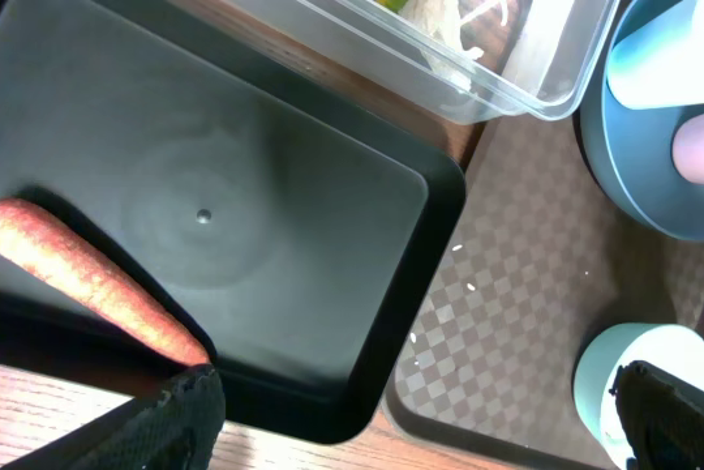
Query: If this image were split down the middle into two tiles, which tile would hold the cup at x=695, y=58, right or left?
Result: Right
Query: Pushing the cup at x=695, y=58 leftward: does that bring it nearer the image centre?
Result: Yes
